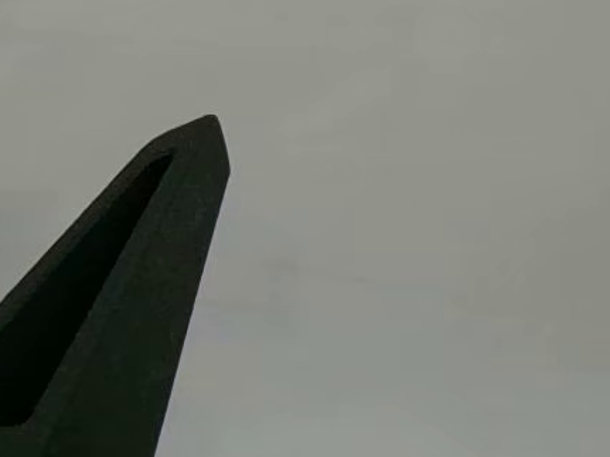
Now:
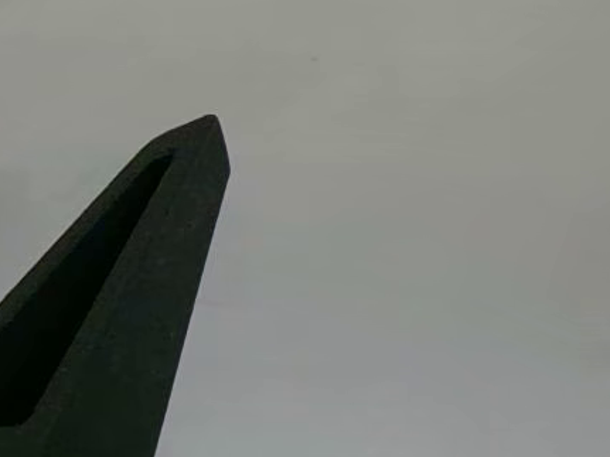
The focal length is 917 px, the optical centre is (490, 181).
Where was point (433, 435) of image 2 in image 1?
[435, 437]
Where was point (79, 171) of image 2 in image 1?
[80, 173]
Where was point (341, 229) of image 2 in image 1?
[342, 231]
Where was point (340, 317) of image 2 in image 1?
[341, 319]
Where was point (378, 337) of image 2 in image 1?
[380, 339]
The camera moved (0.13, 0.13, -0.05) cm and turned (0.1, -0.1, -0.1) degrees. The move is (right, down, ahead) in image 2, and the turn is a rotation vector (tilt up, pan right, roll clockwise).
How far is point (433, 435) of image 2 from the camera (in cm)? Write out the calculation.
Match in image 1: (435, 437)
Lens distortion: small
With the camera's turn undone = (435, 437) rotated by (-0.1, 0.1, 0.1) degrees = (436, 439)
Parallax in y = 439 - 435 = 4 px, too small to triangulate
Depth by eye ≈ 35.0 cm
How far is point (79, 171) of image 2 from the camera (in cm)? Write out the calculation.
Match in image 1: (80, 173)
Lens distortion: small
With the camera's turn undone = (80, 173) rotated by (-0.1, 0.1, 0.1) degrees = (82, 174)
Parallax in x = 82 - 79 = 3 px, too small to triangulate
Depth by eye ≈ 45.7 cm
